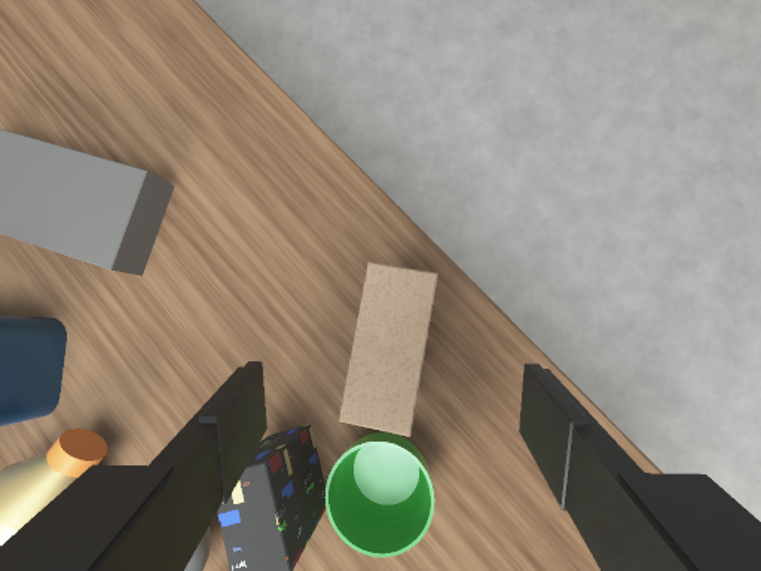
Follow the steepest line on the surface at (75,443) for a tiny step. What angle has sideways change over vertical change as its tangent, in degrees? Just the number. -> 0
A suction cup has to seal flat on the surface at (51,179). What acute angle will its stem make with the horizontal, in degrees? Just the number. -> 90
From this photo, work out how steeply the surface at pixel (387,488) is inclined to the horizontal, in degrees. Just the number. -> 0
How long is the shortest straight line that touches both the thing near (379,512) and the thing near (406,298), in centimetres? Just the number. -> 1.8
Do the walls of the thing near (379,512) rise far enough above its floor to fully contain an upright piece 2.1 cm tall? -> yes
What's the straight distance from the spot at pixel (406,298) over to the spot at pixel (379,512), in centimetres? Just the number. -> 16.1
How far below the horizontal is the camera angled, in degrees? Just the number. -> 81
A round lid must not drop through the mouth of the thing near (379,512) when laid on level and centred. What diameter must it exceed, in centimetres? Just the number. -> 5.8
